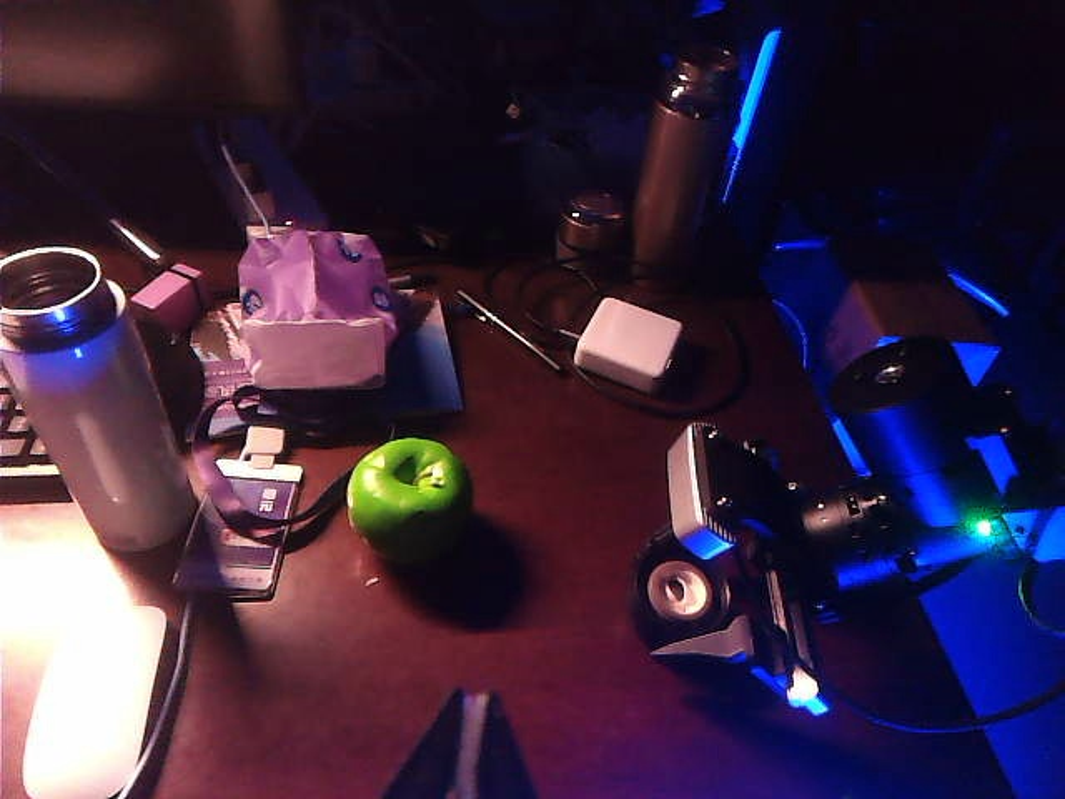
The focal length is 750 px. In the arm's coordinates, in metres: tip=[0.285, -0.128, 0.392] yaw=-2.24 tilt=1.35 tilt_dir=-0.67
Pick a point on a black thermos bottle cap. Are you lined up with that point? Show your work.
Black thermos bottle cap: at (678, 590)
Where the gripper would land if it went straight down: below the picture
Offset right in the picture ≈ 0.102 m
Offset up in the picture ≈ 0.229 m
Picture right, in the arm's axes = (cos(yaw), sin(yaw)) = (cos(-2.24), sin(-2.24)) = (-0.620, -0.784)
Picture up, in the arm's axes = (-sin(yaw), cos(yaw)) = (0.784, -0.620)
Move = offset right × picture right + offset up × picture up = 0.102 × (-0.620, -0.784) + 0.229 × (0.784, -0.620) = (0.116, -0.222) m
New position = tip + move = (0.285, -0.128) + (0.116, -0.222) = (0.401, -0.350) m
Distance to move = √(0.116² + (-0.222)²) = 0.250 m
Lined up (within 0.02 m)? 0.250 ≥ 0.02, so no
